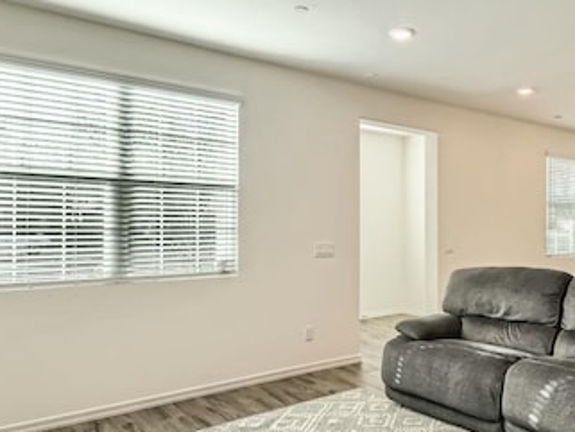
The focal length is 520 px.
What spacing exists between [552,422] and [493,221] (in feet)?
12.9

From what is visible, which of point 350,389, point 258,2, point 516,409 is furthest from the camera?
point 350,389

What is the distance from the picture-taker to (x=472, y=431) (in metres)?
2.90

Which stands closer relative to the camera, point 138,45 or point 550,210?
point 138,45

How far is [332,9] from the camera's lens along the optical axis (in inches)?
132

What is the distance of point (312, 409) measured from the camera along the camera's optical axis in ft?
11.5

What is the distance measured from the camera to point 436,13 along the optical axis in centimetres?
331

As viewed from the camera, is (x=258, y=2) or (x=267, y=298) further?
(x=267, y=298)

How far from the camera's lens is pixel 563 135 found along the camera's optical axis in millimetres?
6868

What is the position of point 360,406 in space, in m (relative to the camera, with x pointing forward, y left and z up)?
(3.52, -0.52, -1.32)

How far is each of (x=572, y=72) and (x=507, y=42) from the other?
1.10m

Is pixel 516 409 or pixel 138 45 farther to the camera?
pixel 138 45

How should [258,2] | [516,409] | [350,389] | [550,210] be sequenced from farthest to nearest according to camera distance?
[550,210] > [350,389] > [258,2] > [516,409]

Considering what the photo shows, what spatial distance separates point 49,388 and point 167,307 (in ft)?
2.87

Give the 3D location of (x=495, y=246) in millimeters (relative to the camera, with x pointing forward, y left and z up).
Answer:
(6055, -2560, -373)

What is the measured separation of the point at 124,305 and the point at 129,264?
0.94 ft

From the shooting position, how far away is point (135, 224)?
3.88 m

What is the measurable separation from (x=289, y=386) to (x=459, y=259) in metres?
2.68

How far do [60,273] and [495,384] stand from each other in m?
2.81

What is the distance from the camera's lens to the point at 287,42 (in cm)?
396

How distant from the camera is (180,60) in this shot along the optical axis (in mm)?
4088

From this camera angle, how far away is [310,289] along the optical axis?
4602mm

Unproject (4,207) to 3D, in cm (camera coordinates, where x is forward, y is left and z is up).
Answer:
(347, 168, 4)
